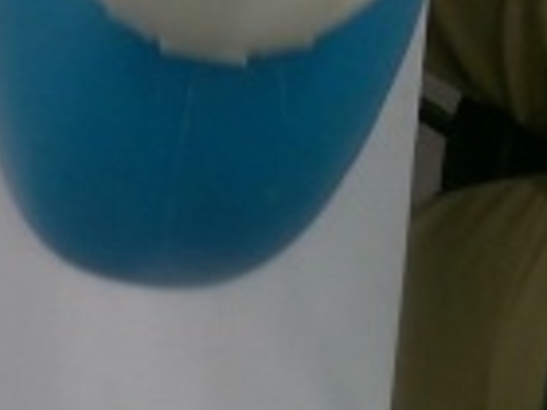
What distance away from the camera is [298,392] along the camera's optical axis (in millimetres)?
387

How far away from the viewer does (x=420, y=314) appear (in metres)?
0.532

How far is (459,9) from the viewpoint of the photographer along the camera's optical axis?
52.1 cm

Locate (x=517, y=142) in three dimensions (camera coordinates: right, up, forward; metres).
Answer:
(0.146, 0.036, 0.583)

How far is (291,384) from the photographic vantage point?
15.19 inches

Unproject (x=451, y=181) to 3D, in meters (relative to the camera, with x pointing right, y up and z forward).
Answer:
(0.109, 0.013, 0.590)

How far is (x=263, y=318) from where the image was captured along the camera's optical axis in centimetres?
38.1

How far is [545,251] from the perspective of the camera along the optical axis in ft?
1.715

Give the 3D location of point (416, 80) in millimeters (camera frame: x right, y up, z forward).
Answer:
(56, 50, 382)

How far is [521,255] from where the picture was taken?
523 mm

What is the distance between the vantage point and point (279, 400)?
1.264 ft

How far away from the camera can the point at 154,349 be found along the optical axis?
0.373 meters
